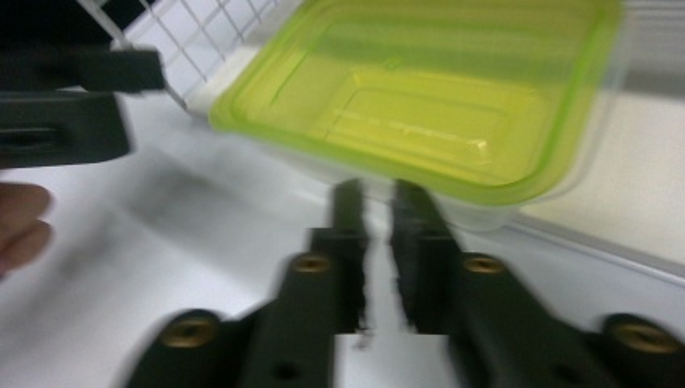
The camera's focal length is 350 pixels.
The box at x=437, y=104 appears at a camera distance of 0.20 metres.
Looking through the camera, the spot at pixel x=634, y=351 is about 0.05 metres away.
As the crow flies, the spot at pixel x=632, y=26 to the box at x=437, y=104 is 0.11 metres.
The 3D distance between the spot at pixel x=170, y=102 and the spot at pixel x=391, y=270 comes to 0.25 metres.
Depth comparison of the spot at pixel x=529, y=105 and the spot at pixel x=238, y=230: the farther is the spot at pixel x=238, y=230.
